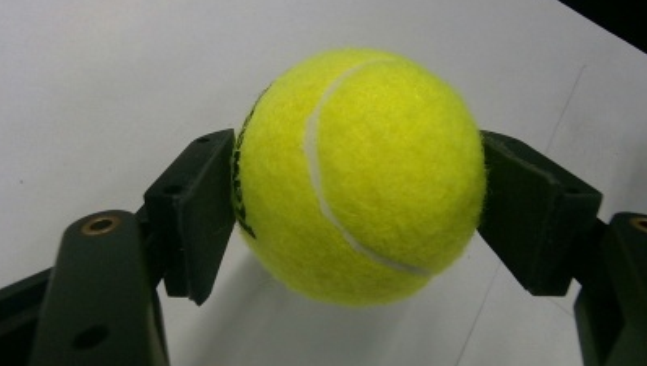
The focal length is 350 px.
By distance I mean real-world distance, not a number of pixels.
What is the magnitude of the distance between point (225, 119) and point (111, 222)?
0.109 meters

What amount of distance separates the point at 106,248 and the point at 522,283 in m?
0.093

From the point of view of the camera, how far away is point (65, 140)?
0.155m

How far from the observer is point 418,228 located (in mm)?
81

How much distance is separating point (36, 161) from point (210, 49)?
9.8cm

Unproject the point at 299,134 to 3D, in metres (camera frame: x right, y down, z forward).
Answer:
(-0.005, -0.011, 0.081)

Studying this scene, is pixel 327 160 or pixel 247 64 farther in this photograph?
pixel 247 64

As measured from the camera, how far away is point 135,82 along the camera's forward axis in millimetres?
175

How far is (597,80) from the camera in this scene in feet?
0.848

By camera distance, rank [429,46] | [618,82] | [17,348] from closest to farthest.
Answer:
[17,348] < [429,46] < [618,82]

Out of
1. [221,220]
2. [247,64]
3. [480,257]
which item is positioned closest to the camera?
[221,220]

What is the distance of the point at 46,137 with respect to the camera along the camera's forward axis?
0.154 meters

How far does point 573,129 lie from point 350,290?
22.2 centimetres

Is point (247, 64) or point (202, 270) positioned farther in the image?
point (247, 64)

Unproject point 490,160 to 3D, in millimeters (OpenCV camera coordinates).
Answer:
(47, -6, 98)

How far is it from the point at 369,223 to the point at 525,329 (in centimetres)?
13.2

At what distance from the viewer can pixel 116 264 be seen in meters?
0.063

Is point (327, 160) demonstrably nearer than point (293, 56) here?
Yes

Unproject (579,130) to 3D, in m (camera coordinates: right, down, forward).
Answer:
(0.170, -0.035, 0.230)

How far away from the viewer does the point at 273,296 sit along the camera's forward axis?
5.71 inches

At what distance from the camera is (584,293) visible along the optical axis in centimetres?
7.5

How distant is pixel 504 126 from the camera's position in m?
0.217

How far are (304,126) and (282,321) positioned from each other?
92 millimetres
